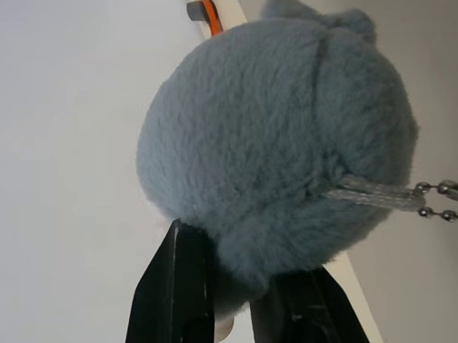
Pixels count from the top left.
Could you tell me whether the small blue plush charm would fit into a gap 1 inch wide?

no

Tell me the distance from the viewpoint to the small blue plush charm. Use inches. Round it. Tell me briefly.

About 3 inches from the camera.

